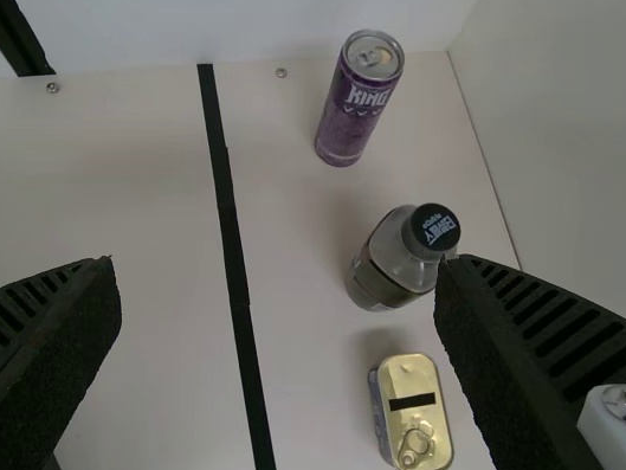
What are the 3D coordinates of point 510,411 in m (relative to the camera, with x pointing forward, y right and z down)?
(0.075, 0.032, 0.029)

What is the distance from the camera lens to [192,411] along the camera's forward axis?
41.8cm

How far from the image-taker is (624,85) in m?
0.368

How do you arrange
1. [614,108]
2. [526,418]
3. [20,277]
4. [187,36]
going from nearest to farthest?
1. [526,418]
2. [614,108]
3. [20,277]
4. [187,36]

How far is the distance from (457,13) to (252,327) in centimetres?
43.5

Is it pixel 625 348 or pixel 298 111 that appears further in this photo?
pixel 298 111

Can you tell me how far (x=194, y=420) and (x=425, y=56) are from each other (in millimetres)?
510

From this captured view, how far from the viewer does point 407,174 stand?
1.767ft

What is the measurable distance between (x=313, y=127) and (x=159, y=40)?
192 mm

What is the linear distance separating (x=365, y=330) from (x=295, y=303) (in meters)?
0.075

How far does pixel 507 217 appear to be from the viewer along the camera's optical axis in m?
0.535

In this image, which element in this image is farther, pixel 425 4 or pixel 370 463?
pixel 425 4

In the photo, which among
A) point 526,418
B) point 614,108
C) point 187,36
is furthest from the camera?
point 187,36

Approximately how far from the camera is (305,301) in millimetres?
469

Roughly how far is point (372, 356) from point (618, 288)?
0.226 metres

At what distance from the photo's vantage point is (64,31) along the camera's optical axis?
46.9cm

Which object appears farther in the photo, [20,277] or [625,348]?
[20,277]

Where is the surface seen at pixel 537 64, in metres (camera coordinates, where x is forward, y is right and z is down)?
(0.458, 0.222, -0.168)

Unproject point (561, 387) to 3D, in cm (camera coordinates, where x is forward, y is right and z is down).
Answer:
(7.0, 3.8, 2.3)

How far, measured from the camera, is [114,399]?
41.1 cm

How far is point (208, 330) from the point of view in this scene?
0.444 m

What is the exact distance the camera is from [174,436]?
0.408m

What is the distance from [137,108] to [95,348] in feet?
1.551
